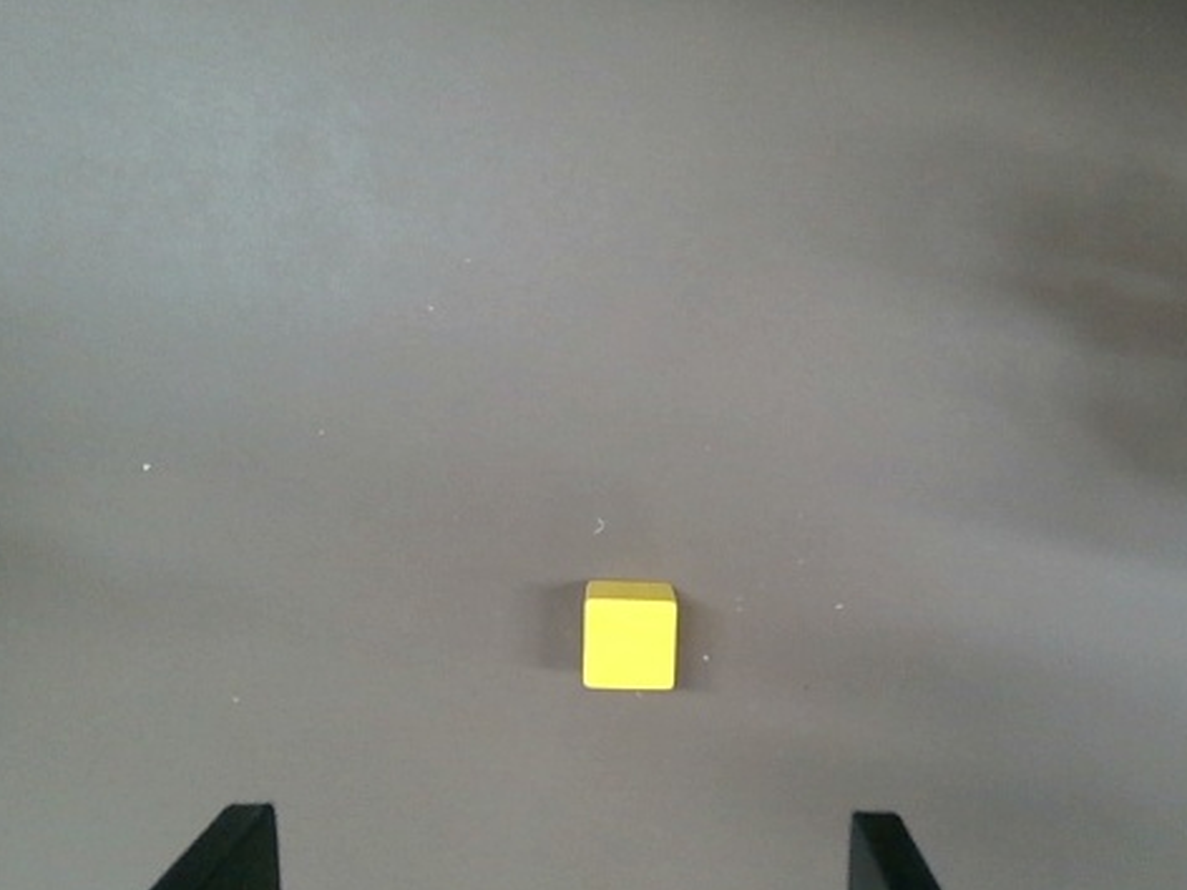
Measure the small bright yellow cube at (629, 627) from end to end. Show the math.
True span ≈ 5.6 cm
Edges: (629, 584), (629, 687)
Span in the image = 687 - 584 = 103 px
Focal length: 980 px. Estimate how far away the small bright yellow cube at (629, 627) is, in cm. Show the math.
Depth = focal length × true span / span in the image = 980 × 5.6 / 103 = 53.3 cm
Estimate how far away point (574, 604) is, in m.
0.573
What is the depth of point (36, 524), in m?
0.569
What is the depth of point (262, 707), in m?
0.580
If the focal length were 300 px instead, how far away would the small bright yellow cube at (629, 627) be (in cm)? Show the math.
Depth = focal length × true span / span in the image = 300 × 5.6 / 103 = 16.3 cm
